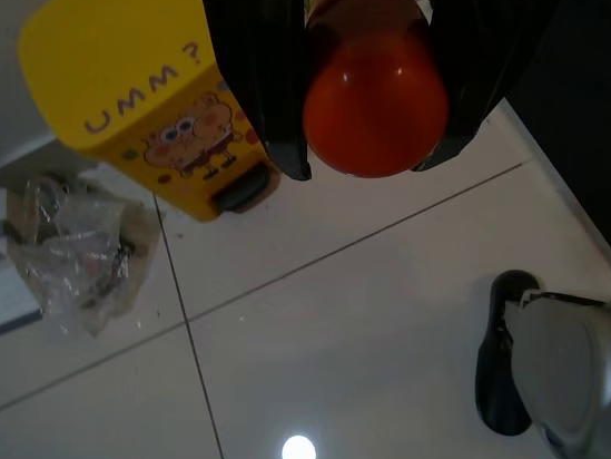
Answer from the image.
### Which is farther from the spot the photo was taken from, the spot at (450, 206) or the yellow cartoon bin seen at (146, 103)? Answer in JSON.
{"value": "spot at (450, 206)"}

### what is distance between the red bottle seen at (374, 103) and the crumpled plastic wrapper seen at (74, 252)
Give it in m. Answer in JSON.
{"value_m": 0.563}

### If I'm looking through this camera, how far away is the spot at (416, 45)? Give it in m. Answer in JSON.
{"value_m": 0.071}

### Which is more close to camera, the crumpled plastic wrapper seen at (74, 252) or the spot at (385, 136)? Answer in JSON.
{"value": "spot at (385, 136)"}

